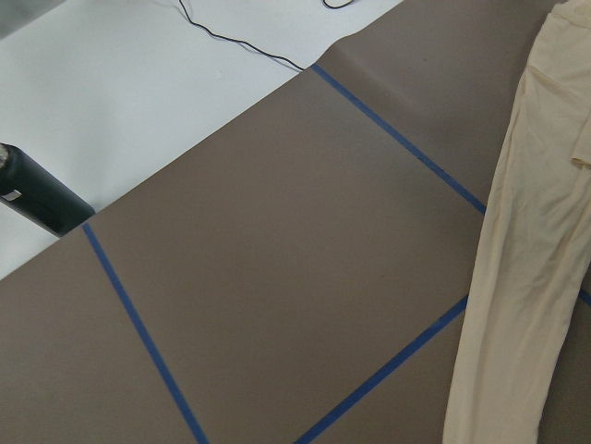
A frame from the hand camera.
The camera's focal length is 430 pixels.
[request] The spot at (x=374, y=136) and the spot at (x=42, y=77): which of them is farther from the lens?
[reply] The spot at (x=42, y=77)
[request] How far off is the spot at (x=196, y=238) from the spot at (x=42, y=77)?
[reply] ~630 millimetres
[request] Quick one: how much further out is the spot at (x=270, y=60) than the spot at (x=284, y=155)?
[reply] ~226 millimetres
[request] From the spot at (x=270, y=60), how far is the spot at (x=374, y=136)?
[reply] ~342 millimetres
